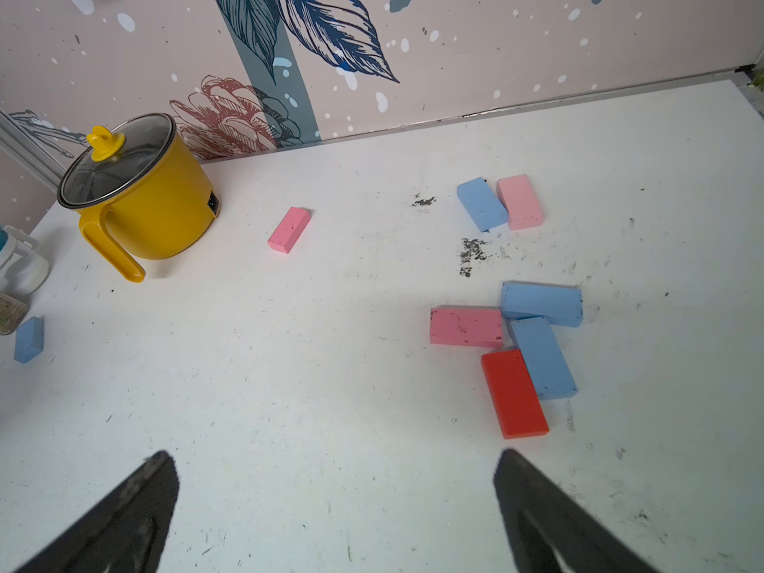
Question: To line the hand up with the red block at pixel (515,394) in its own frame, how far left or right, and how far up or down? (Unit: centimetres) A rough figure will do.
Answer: The sideways and vertical offset from the gripper's axis to the red block at pixel (515,394) is 14 centimetres right and 10 centimetres down.

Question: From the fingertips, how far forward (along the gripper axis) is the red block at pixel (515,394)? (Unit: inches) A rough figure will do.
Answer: Still 5 inches.

